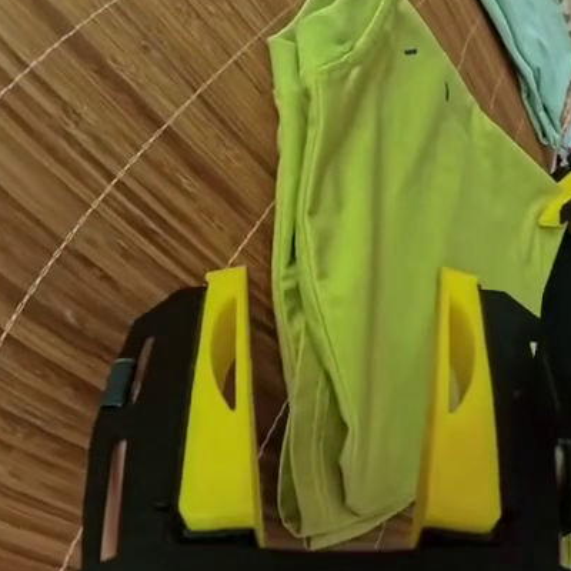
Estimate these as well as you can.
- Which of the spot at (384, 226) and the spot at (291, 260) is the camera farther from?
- The spot at (384, 226) is the more distant one.
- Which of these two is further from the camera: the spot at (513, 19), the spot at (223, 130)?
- The spot at (513, 19) is farther.
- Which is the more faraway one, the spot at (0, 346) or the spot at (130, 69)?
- the spot at (130, 69)
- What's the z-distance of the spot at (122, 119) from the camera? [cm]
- Approximately 13.8 cm.
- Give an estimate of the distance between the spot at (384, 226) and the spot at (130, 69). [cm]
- About 14.6 cm, straight-line.
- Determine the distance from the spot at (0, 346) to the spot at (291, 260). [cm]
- I'd say 12.0 cm.
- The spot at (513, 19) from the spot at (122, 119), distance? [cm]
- That's roughly 51.2 cm.
